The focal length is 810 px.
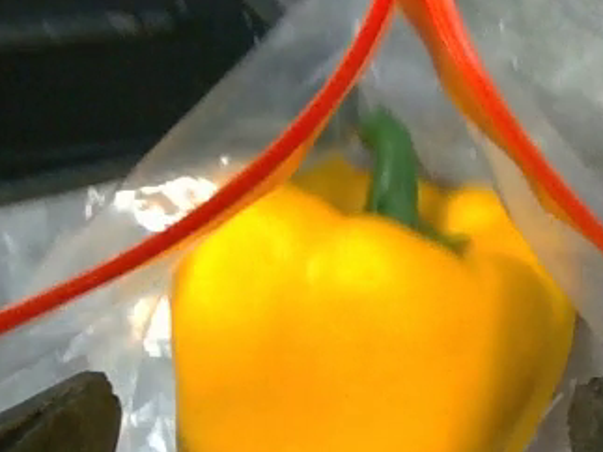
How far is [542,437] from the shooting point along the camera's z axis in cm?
17.5

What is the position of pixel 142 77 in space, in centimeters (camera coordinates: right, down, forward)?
(-2.5, -2.4, 13.6)

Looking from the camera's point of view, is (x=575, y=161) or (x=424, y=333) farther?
(x=575, y=161)

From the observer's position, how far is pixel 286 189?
5.61 inches

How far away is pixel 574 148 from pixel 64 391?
0.107 m

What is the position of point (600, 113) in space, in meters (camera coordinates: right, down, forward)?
(0.060, -0.022, 0.159)

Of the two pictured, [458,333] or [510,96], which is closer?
[458,333]

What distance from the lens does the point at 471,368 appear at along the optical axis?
0.126 metres

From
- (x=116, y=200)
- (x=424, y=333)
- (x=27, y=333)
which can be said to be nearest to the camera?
(x=424, y=333)

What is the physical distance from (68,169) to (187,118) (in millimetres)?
22

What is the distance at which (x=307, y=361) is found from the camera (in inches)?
5.18

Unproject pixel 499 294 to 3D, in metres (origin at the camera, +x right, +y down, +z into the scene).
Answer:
(0.032, 0.011, 0.129)

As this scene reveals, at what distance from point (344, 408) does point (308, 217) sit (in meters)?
0.032

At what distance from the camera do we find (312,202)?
0.140 metres

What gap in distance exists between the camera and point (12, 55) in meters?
0.126

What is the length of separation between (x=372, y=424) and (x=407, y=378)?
0.033 feet

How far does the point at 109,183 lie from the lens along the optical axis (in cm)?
13.7

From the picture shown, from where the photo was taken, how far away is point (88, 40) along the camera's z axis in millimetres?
131

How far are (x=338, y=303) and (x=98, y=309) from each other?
0.137 m

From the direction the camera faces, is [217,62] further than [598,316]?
No

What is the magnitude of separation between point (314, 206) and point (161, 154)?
27 mm

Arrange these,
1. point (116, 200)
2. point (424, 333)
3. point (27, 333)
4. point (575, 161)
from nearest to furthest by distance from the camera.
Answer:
point (424, 333) < point (575, 161) < point (116, 200) < point (27, 333)

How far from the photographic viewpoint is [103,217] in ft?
0.794
